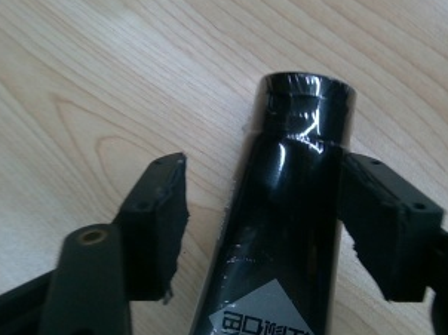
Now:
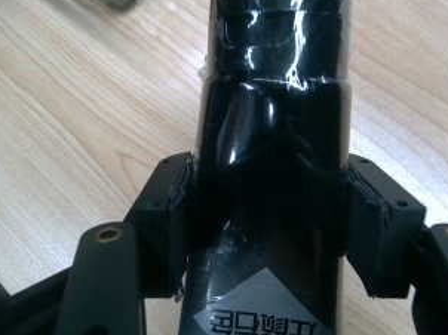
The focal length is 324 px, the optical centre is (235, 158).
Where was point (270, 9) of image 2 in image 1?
moved
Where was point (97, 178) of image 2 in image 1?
[23, 127]
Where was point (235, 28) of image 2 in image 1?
moved
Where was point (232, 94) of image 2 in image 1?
moved
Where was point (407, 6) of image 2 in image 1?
out of view
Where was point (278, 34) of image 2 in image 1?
moved
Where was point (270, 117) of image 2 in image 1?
moved
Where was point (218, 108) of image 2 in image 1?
on the gripper
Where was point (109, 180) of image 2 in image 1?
[39, 130]
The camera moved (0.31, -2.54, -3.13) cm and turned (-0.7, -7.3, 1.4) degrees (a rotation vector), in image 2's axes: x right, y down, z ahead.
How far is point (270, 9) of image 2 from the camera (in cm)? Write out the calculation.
Same point in image 1: it moved, so can't triangulate
Depth by eye ≈ 7.4 cm
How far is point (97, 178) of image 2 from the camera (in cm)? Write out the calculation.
Same point in image 1: (23, 127)
Lens distortion: small
With the camera's turn undone = (23, 127) rotated by (0.7, 7.3, -1.4) degrees = (77, 130)
Parallax in y = 130 - 178 = -48 px
Pixels from centre = 130 - 158 = -28 px
Depth = (focal length * move down - pixels from centre * move ahead) / parallax = (324 * (-2.54) - (-28) * (-3.13)) / (-48) = (-822.96 - 87.64) / (-48) = -910.6 / (-48) = 19.0 cm
